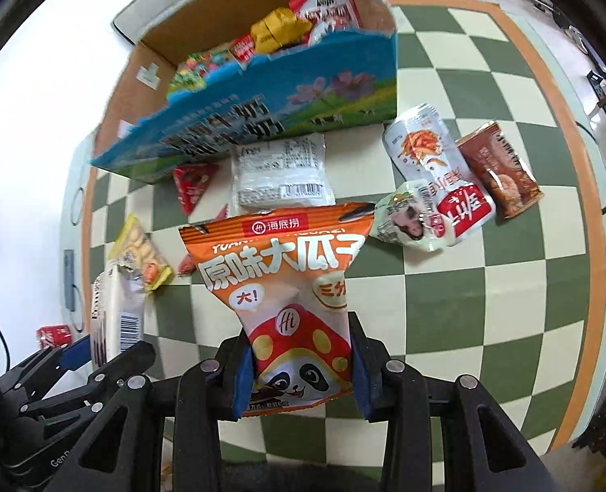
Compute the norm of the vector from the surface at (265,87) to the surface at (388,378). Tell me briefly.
The 3D distance between the surface at (265,87) and the surface at (388,378) comes to 19.5 cm.

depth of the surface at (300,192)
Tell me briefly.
From the viewpoint of this photo, the surface at (300,192) is 23.1 cm away.

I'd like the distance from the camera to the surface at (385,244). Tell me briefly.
The camera is separated from the surface at (385,244) by 21.9 cm.

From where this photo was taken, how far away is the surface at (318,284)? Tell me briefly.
The surface at (318,284) appears at a camera distance of 8.8 cm.

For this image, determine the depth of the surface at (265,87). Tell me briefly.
In this image, the depth of the surface at (265,87) is roughly 16.1 cm.

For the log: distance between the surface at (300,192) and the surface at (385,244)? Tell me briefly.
The distance of the surface at (300,192) from the surface at (385,244) is about 9.2 cm.

